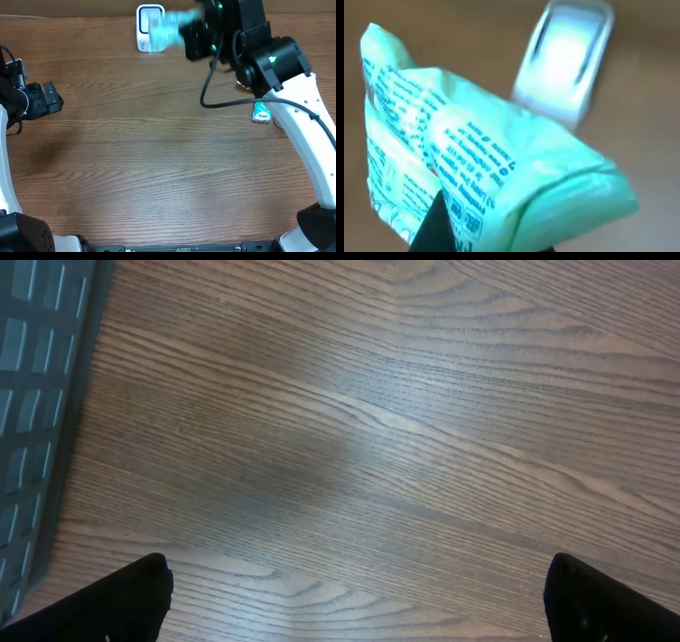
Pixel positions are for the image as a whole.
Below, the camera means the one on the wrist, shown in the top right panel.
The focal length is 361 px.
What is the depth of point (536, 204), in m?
0.07
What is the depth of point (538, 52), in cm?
46.4
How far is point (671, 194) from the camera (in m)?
0.41
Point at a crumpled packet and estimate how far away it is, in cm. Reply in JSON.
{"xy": [464, 162], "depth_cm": 7.8}
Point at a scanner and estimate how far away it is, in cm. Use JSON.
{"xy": [564, 61], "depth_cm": 45.0}
